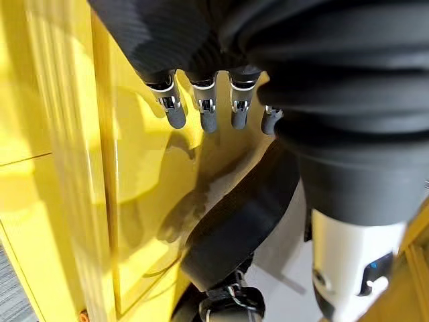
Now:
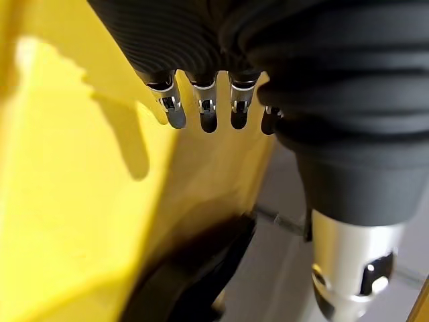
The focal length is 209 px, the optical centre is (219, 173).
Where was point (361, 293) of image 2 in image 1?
on the gripper
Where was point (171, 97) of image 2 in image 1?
on the gripper
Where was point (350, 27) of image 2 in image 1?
on the gripper
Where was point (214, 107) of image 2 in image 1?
on the gripper
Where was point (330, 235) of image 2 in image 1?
on the gripper
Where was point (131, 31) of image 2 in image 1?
on the gripper
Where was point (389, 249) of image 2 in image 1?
on the gripper
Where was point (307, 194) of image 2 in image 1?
on the gripper
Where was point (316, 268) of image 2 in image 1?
on the gripper
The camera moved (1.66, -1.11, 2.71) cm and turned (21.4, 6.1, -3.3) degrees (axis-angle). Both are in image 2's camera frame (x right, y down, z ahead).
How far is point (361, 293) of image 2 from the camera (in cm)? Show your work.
Same point in image 1: it moves with the camera, so can't triangulate
Estimated depth ≈ 6.8 cm
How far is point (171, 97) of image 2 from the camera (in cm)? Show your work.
Same point in image 1: it moves with the camera, so can't triangulate
Estimated depth ≈ 12.5 cm
